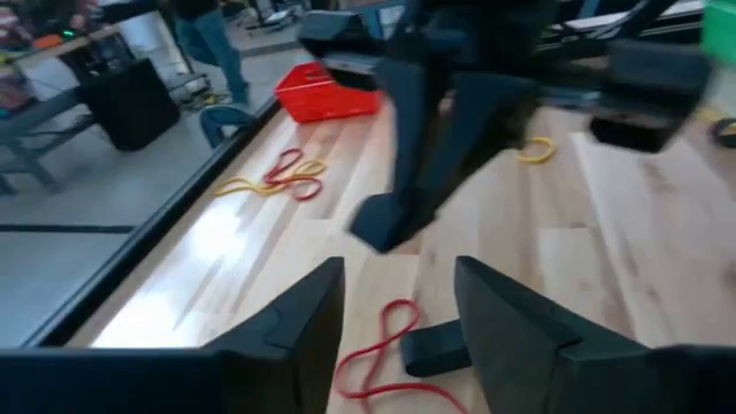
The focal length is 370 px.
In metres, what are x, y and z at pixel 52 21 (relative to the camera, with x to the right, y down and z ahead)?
(-2.525, -1.502, 2.934)

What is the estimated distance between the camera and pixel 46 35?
9.505 ft

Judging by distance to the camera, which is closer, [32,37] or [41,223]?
[41,223]

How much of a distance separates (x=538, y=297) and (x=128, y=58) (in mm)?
4093

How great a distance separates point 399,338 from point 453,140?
138mm

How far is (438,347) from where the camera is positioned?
21.2 centimetres

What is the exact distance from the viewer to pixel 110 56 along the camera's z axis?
3159 mm

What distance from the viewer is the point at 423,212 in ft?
0.544

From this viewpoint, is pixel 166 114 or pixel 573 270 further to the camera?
pixel 166 114

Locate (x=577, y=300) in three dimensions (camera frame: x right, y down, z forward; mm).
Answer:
(130, 57, 232)

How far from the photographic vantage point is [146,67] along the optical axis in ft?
10.296

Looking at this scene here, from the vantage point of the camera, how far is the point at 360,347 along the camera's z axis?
0.787 feet

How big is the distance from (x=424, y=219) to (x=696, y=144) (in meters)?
0.306

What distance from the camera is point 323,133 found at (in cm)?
50.5

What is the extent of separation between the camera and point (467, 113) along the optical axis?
0.513 ft

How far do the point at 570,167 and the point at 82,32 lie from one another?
3885mm

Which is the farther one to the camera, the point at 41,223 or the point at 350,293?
the point at 41,223
